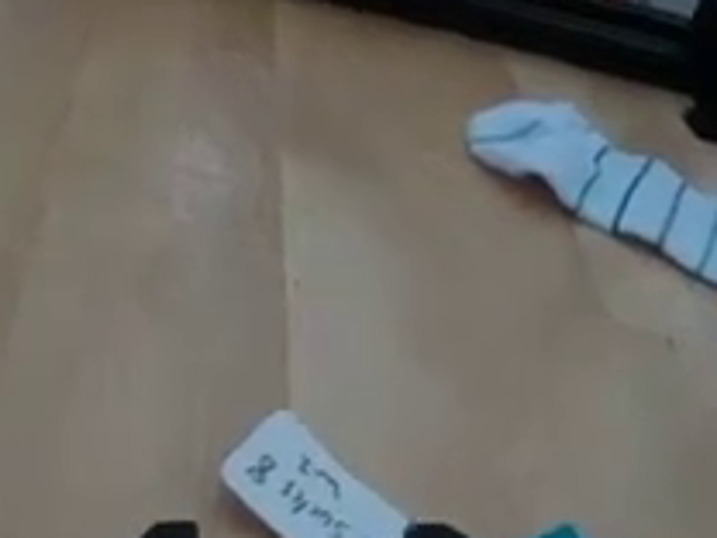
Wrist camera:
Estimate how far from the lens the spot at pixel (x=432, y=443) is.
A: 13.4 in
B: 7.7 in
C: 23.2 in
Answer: A: 13.4 in
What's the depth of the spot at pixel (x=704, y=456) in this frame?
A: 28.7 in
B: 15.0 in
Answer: B: 15.0 in
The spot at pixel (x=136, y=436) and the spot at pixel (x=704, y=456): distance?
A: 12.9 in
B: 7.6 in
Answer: B: 7.6 in
